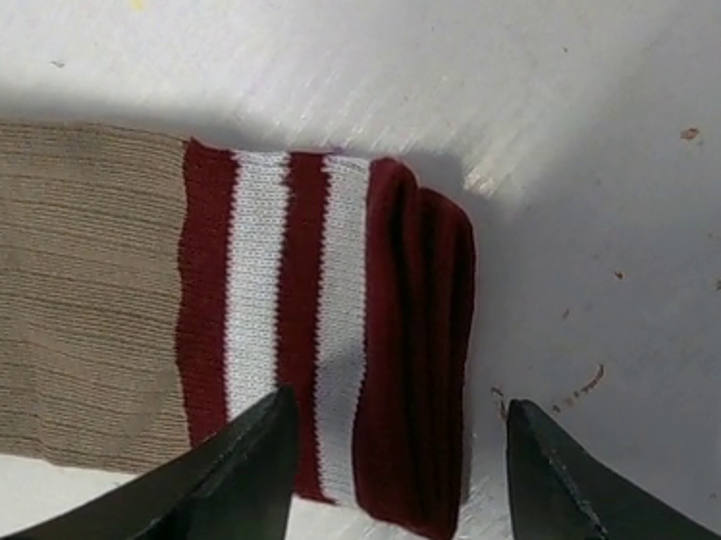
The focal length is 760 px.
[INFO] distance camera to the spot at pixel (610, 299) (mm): 139
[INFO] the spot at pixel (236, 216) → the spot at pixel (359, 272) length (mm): 28
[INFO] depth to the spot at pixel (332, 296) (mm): 154
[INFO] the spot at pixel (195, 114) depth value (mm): 165
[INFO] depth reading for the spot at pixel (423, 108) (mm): 147
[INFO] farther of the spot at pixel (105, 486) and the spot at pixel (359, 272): spot at pixel (105, 486)
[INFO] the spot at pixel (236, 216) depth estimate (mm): 156
